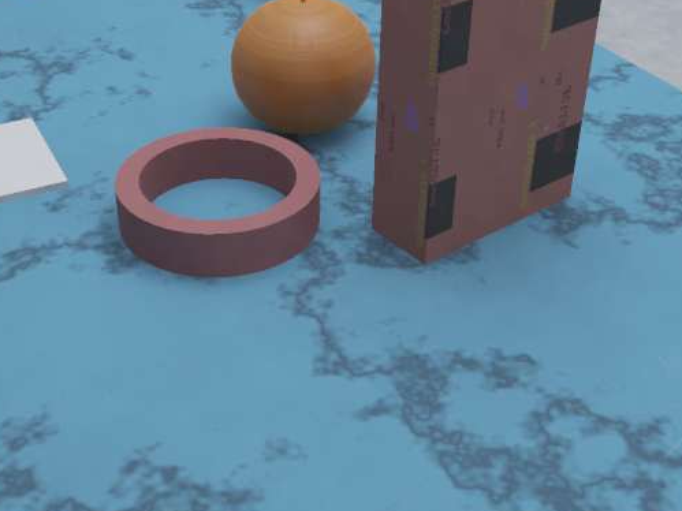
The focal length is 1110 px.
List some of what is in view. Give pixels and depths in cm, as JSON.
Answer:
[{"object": "box", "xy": [488, 28], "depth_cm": 46.6}]

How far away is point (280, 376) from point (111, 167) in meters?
0.19

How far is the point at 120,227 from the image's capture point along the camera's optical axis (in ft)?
1.72

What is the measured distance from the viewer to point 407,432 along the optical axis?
0.43 m

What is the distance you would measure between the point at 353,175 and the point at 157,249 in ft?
0.41

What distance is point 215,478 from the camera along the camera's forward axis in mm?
405

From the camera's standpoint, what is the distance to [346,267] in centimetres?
51.4

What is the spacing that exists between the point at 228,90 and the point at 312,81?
0.10m

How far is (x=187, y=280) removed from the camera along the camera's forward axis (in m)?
0.50

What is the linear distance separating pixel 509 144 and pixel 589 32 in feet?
0.20

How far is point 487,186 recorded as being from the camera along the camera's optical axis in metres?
0.52

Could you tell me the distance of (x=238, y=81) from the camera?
58.9 cm

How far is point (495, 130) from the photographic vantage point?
50.2cm

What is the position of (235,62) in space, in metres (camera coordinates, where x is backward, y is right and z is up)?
(-0.589, -0.056, 0.103)

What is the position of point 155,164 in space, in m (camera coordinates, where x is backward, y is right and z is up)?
(-0.549, -0.092, 0.045)
